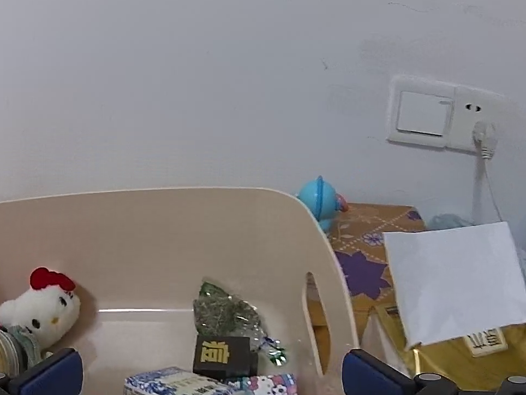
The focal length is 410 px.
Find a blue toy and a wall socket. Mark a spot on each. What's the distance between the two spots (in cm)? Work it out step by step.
Blue toy: at (320, 199), depth ≈ 41.7 cm
Wall socket: at (467, 123), depth ≈ 44.1 cm
Difference in the image plane ≈ 24.6 cm
Depth difference = 44.1 − 41.7 = 2.4 cm
Straight-line distance = √(difference in the image plane² + depth difference²) = √(24.6² + 2.4²) = 24.7 cm
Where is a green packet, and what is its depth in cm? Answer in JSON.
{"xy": [222, 311], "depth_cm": 31.4}
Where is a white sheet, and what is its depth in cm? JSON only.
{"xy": [456, 278], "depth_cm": 25.3}
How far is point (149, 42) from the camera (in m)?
0.428
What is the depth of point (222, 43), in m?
0.424
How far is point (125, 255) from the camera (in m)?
0.326
